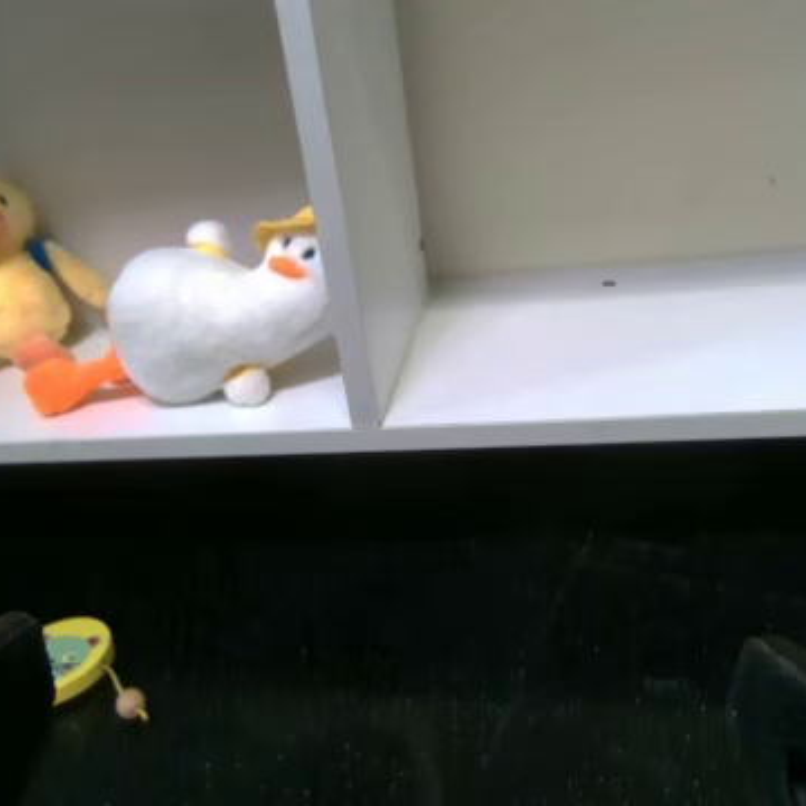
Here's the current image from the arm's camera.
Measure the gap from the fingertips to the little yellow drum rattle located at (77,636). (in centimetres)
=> 29.8 centimetres
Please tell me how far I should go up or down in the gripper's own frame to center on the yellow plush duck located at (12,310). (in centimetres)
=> 8.0 centimetres down
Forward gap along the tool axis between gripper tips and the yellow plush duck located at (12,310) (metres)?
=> 0.333 metres
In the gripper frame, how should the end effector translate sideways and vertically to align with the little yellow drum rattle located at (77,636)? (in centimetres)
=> 15.5 centimetres to the left / 18.4 centimetres down
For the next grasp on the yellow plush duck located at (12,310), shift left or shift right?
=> left
